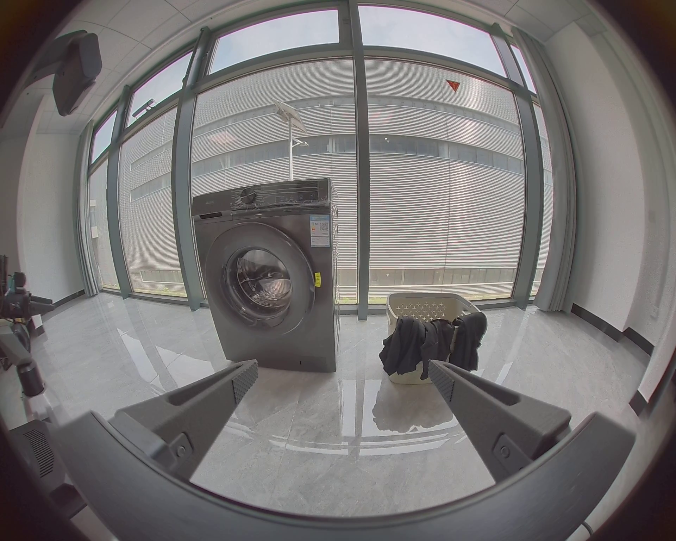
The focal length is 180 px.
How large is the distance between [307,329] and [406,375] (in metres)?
0.467

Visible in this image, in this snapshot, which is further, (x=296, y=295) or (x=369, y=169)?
(x=369, y=169)

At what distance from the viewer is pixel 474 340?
560 millimetres

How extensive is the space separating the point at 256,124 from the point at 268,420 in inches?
69.85

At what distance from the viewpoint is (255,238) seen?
24.12 inches

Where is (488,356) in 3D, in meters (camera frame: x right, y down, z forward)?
(0.838, 0.483, 0.776)

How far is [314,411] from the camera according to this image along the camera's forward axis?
605 millimetres

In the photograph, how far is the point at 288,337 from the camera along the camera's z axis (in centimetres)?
74.5

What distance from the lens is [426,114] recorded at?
3.202ft

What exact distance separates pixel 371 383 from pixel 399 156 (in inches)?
53.67

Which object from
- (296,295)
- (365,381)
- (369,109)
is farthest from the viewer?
(369,109)

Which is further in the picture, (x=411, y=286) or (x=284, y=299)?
(x=411, y=286)

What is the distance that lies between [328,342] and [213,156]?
5.300 feet

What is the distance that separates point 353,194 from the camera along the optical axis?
1174mm

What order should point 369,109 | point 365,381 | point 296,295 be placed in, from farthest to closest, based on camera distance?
point 369,109, point 365,381, point 296,295

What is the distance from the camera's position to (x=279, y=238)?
1.978 feet

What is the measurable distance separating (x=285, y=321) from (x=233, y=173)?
47.83 inches

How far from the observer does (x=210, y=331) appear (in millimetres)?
1095

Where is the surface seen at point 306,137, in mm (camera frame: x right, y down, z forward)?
(-216, -920, 1091)

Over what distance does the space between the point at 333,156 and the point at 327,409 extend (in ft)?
4.637

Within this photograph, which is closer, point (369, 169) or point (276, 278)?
point (276, 278)

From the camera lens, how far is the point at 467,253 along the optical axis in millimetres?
1257

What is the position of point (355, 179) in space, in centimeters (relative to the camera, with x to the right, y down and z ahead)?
(12.0, -60.6, 115.0)
